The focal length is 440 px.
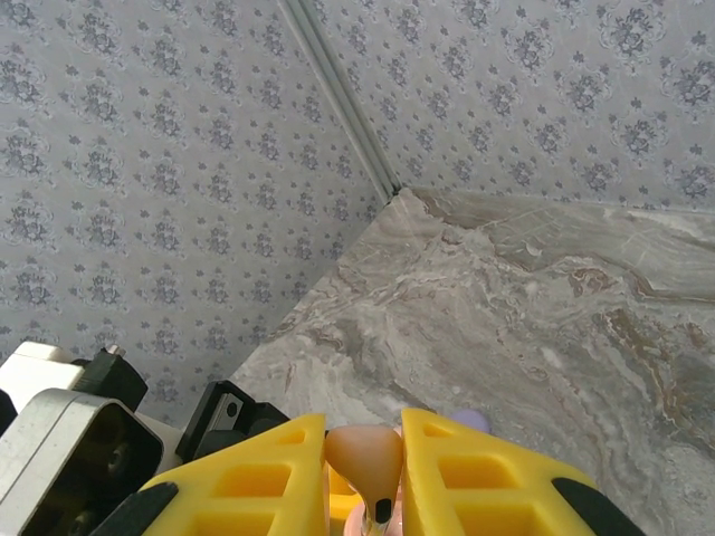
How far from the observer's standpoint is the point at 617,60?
1.595 ft

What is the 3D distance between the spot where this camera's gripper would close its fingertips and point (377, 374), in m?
0.506

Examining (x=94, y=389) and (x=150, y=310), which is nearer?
(x=94, y=389)

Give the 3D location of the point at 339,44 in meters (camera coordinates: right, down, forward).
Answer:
(-0.036, -0.386, 0.750)

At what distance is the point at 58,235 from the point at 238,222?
261 mm

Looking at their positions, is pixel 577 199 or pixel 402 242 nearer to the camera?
pixel 577 199

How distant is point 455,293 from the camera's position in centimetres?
62.7

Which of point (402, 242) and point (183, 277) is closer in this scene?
point (183, 277)

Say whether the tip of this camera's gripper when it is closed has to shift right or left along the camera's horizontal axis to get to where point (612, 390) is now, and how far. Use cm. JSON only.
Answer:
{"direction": "right", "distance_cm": 25.4}

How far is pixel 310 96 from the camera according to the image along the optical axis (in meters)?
0.790

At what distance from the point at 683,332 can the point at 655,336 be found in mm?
25

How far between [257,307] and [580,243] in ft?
1.787

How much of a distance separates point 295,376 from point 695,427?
1.570 ft

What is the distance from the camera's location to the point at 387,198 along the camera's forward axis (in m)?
0.948

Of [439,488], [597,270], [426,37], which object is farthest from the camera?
[426,37]

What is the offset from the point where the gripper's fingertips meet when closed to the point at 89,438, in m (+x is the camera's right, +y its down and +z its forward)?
(-0.069, 0.008, 0.016)

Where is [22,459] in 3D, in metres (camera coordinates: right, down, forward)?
(-0.081, 0.046, 0.103)

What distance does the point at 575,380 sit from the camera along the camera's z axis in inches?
18.10

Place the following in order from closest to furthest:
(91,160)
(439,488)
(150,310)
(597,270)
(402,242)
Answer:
(439,488) < (597,270) < (91,160) < (150,310) < (402,242)

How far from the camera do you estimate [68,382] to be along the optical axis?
0.418 ft

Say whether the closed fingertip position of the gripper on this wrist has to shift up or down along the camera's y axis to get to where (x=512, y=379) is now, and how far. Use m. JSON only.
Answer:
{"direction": "down", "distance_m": 0.091}

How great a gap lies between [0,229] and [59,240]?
6.3cm

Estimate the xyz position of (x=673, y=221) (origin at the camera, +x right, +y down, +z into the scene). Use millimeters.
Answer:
(394, -58, 543)

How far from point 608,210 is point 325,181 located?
0.488m

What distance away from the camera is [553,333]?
50.9cm

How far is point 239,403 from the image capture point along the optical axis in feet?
0.603

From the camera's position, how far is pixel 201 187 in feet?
2.277
